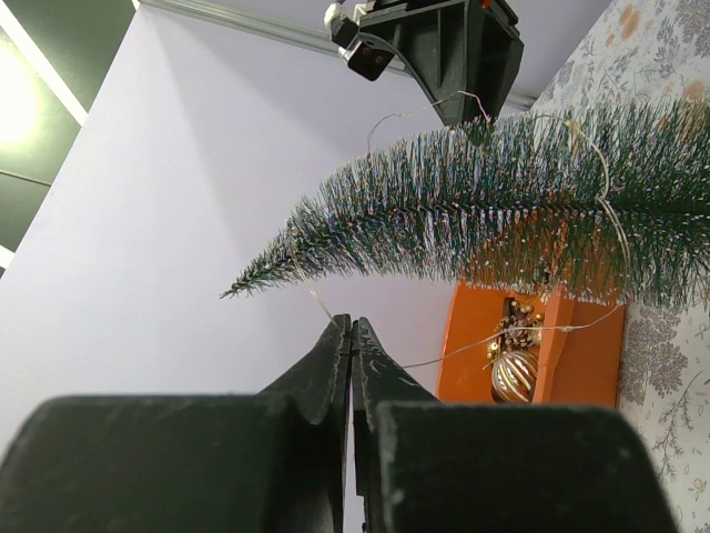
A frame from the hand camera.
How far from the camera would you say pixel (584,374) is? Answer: It's about 17.7 in away.
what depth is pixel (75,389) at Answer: Depth: 28.8 in.
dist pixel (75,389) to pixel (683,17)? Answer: Around 40.9 in.
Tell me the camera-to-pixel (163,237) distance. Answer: 32.5 in, roughly.
